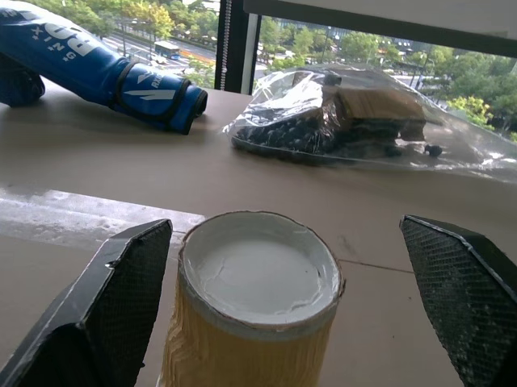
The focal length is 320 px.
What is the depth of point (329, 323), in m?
0.09
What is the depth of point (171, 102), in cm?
35.7
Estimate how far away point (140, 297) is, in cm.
7.8
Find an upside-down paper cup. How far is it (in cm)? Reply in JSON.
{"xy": [254, 301], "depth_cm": 7.5}
